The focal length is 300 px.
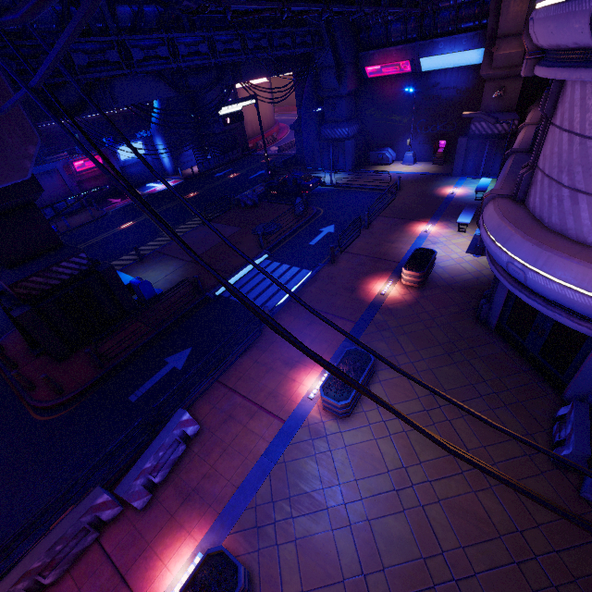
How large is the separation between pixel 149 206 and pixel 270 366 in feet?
30.4

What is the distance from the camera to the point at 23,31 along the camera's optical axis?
1195 centimetres

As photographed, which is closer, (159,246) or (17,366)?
(17,366)

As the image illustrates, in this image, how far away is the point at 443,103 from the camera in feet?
80.2

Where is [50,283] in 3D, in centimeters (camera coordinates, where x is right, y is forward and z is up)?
(-1038, 1252, 53)

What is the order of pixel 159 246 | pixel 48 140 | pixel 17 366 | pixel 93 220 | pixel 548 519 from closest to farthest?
pixel 548 519 < pixel 17 366 < pixel 159 246 < pixel 93 220 < pixel 48 140

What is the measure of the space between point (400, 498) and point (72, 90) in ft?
70.0

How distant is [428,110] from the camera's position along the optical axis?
25.3 metres

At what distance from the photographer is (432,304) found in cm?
1245

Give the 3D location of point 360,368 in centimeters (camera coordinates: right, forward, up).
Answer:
(207, 952, -233)

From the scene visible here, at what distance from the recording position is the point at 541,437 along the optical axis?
25.8 ft

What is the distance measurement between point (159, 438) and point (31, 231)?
10.2 meters

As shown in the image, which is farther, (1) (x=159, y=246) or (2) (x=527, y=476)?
(1) (x=159, y=246)

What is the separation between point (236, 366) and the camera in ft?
37.2

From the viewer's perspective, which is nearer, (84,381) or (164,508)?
(164,508)

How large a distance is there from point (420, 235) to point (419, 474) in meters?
13.1

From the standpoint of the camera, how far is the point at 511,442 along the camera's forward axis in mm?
7883

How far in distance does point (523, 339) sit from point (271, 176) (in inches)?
1041

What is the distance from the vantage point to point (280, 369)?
1092cm

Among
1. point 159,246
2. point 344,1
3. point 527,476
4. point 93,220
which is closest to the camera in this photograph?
point 527,476

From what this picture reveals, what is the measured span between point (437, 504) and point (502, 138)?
24.1m

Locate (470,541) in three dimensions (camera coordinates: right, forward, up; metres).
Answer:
(3.80, 6.46, -5.36)

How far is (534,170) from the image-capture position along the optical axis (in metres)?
7.87
